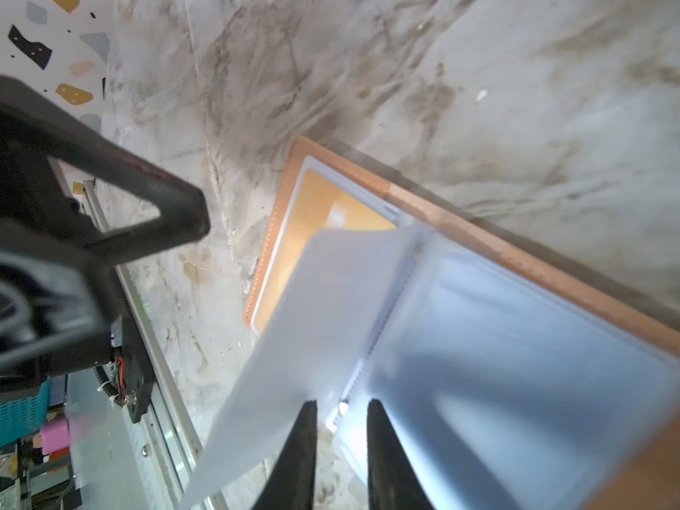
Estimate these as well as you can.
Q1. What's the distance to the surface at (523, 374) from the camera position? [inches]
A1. ~3.0 inches.

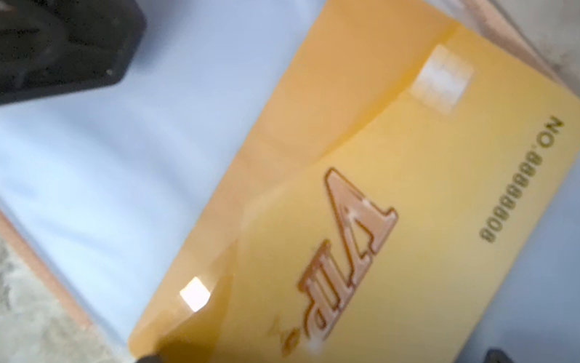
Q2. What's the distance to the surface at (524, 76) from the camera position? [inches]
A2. ~3.5 inches.

